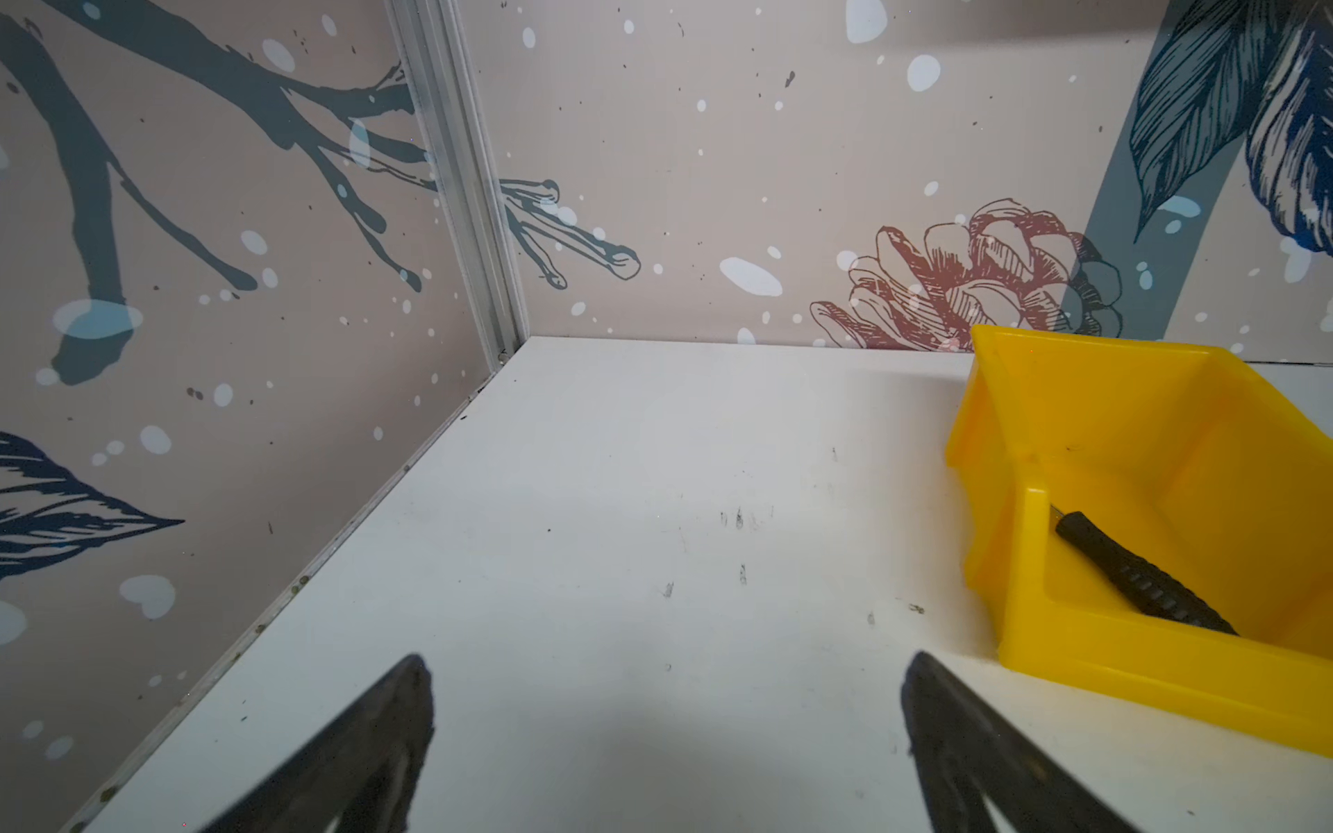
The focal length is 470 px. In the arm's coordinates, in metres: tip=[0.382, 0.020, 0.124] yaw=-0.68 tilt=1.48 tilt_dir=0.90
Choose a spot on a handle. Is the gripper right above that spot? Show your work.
Handle: pixel (1140, 573)
Spot straight below the gripper: below the picture
Gap right in the picture ≈ 0.217 m
Gap up in the picture ≈ 0.089 m
Picture right, in the arm's axes = (cos(yaw), sin(yaw)) = (cos(-0.68), sin(-0.68)) = (0.778, -0.629)
Picture up, in the arm's axes = (-sin(yaw), cos(yaw)) = (0.629, 0.778)
Move = gap right × picture right + gap up × picture up = 0.217 × (0.778, -0.629) + 0.089 × (0.629, 0.778) = (0.225, -0.067) m
New position = tip + move = (0.382, 0.020) + (0.225, -0.067) = (0.607, -0.047) m
Length of the move = √(0.225² + (-0.067)²) = 0.235 m
Lined up (within 0.02 m)? 0.235 ≥ 0.02, so no
